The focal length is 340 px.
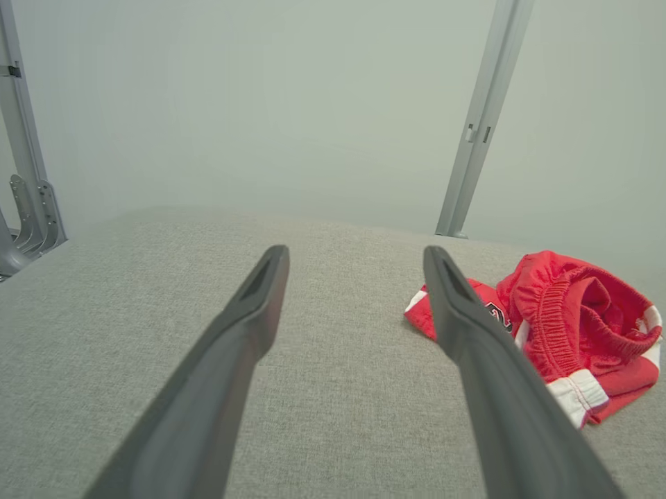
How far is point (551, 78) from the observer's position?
0.65 meters

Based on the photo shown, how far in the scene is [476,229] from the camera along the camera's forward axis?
830 mm

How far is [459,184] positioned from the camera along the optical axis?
0.77 m

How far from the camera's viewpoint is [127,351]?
10.40 inches

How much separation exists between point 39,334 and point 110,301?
0.182 ft

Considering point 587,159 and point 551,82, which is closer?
point 551,82

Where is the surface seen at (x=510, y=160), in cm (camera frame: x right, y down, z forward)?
(40.3, -20.2, 74.1)

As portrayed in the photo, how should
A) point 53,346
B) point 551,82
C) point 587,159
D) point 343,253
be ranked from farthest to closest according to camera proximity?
point 587,159 > point 551,82 > point 343,253 > point 53,346

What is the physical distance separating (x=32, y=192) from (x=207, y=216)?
69.7cm

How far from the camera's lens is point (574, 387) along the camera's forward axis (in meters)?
0.21

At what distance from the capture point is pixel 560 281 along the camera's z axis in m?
0.27

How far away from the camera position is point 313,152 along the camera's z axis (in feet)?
2.50

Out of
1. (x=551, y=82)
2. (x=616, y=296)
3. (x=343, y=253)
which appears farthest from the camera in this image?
(x=551, y=82)

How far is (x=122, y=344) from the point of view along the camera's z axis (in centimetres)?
26.9

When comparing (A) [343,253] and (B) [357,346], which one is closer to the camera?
(B) [357,346]

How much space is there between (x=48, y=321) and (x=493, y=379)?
1.153 feet

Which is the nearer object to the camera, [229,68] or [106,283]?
[106,283]

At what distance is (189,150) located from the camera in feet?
2.57

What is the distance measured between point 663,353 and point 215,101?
829 mm

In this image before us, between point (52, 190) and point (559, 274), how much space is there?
109.3 cm

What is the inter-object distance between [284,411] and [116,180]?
831 millimetres

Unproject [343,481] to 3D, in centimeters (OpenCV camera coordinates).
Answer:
(0.7, 13.8, 20.3)

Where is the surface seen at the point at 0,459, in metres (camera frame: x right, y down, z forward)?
(-0.192, 0.122, 0.193)
